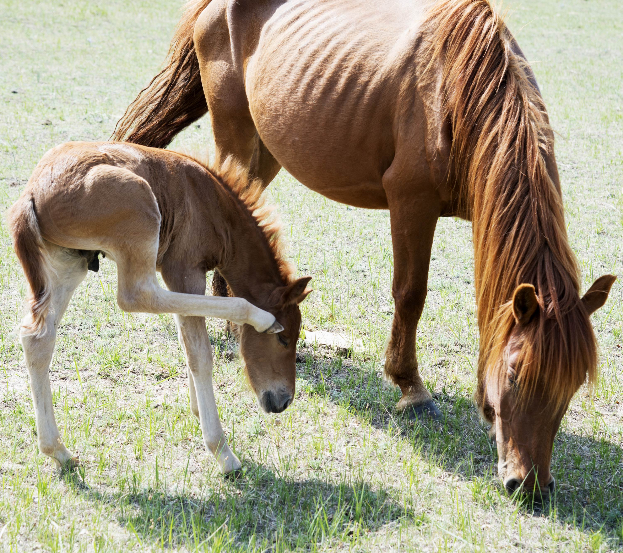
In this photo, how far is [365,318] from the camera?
972 centimetres

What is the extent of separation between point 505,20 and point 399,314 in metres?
1.85

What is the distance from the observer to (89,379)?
7.79 meters

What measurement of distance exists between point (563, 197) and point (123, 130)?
6.32 metres

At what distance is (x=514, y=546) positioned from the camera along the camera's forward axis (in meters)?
5.29

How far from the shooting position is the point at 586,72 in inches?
1002

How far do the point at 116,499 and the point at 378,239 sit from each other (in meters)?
7.04

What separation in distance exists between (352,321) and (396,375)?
194cm

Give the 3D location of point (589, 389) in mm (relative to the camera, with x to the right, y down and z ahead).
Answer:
(1196, 486, 5199)

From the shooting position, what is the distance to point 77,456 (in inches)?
249

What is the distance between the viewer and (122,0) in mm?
34594

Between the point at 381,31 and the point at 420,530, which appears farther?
the point at 381,31

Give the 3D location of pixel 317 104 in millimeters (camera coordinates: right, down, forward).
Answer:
(37, -1113, 7828)

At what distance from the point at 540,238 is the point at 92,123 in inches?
491

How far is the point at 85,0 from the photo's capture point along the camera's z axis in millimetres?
33187

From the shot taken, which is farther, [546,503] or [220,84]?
[220,84]

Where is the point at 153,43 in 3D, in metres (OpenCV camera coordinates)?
(-3.55, -5.25, 27.22)

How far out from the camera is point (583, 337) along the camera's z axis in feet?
16.5

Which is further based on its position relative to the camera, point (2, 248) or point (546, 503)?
point (2, 248)

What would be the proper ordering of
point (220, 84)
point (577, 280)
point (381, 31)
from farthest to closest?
point (220, 84) > point (381, 31) > point (577, 280)

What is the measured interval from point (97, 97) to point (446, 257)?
31.9 feet

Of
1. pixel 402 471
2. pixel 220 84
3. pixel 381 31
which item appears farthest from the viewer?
pixel 220 84

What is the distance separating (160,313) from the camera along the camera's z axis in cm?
591
